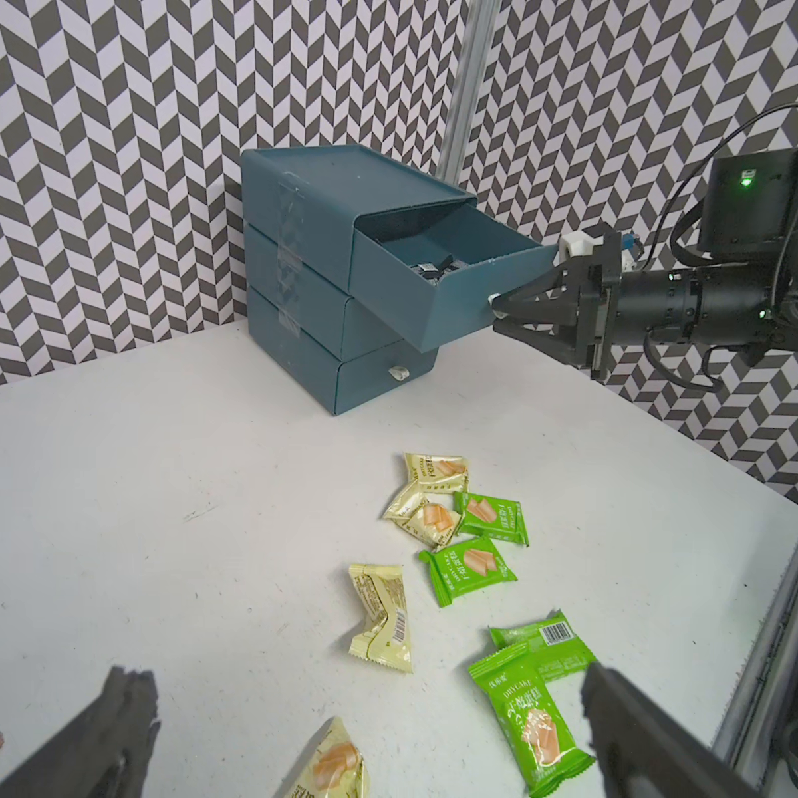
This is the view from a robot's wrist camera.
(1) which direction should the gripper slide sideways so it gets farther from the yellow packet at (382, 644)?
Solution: left
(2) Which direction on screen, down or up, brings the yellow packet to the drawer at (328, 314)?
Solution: up
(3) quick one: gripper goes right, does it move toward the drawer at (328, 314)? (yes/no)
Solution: no
